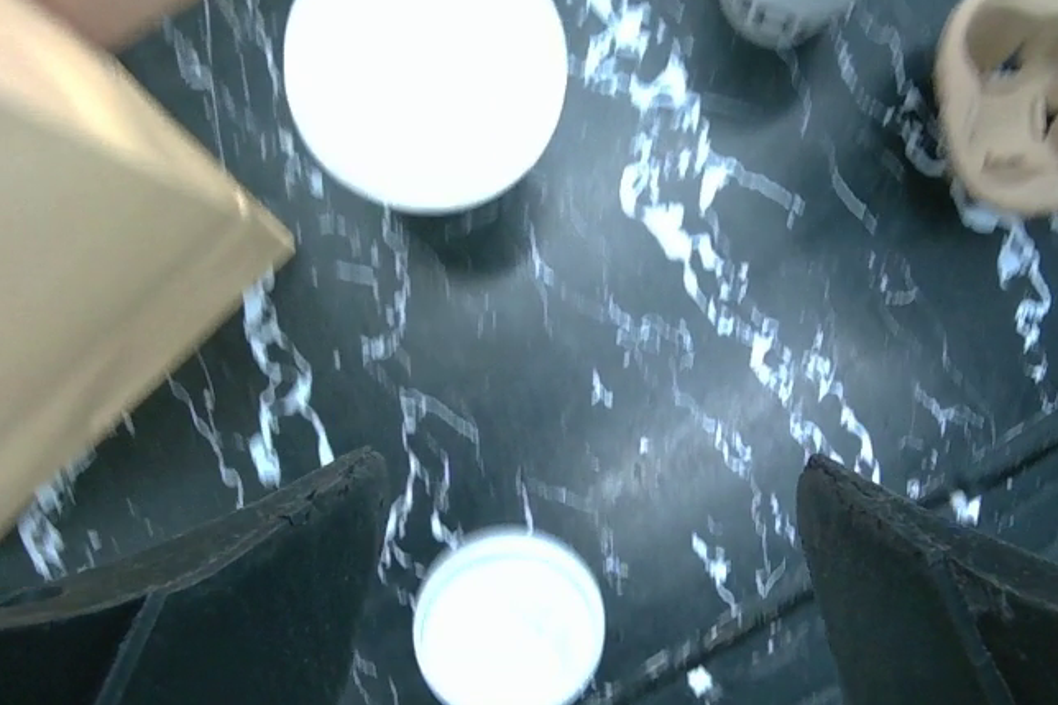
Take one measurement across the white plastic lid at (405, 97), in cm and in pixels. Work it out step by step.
True span ≈ 8.7 cm
Edges: (286, 97), (564, 97)
Span in the image = 564 − 286 = 278 px
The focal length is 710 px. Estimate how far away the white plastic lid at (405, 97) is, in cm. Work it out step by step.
Distance = focal length × true span ÷ span in the image = 710 × 8.7 ÷ 278 = 22.2 cm
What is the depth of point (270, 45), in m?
0.324
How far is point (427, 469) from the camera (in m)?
0.340
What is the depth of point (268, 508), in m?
0.109
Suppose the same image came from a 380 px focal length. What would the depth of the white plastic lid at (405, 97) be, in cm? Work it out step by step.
Distance = focal length × true span ÷ span in the image = 380 × 8.7 ÷ 278 = 11.9 cm
